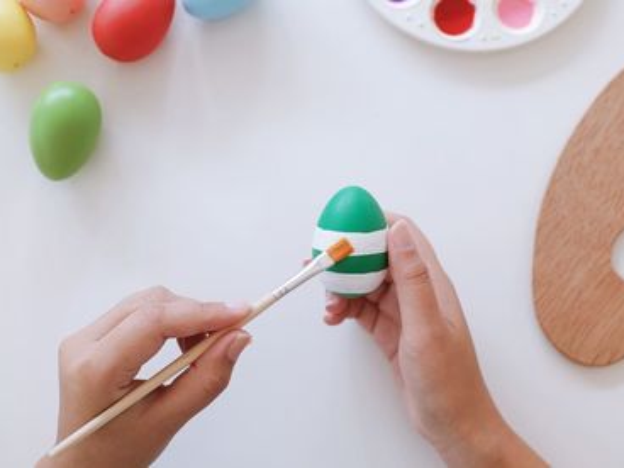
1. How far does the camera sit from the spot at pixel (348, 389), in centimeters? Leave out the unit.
74
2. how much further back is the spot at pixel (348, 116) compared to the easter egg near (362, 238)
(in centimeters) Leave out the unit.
10
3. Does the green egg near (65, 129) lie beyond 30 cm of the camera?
yes
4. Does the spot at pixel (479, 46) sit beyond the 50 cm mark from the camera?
yes
